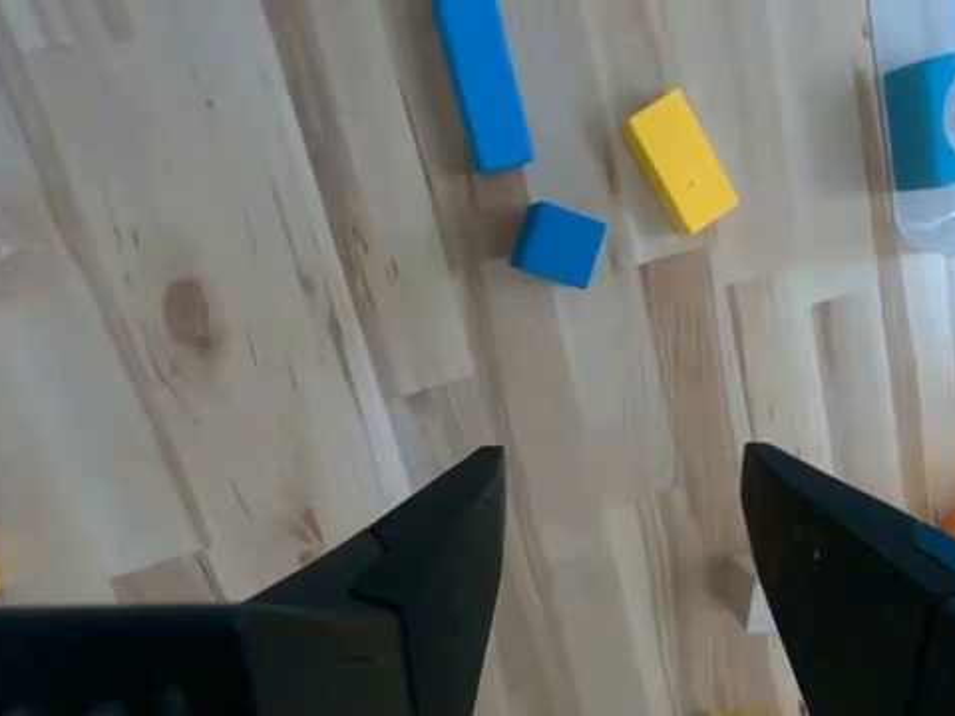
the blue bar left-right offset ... Left: 1.9 in
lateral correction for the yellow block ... Right
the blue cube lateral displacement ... Left: 0.6 in
